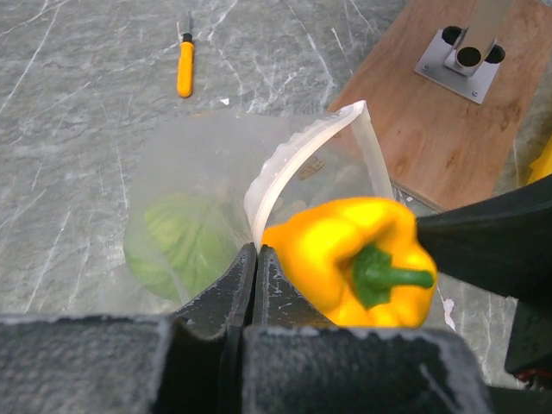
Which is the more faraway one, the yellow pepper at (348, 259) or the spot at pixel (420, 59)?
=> the spot at pixel (420, 59)
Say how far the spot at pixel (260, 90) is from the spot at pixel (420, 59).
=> 9 inches
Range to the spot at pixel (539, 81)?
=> 21 inches
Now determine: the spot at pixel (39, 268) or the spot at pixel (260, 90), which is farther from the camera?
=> the spot at pixel (260, 90)
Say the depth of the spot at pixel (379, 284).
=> 6 inches
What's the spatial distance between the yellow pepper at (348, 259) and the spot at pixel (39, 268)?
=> 14 inches
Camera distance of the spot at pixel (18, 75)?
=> 18 inches
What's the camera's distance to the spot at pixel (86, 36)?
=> 20 inches
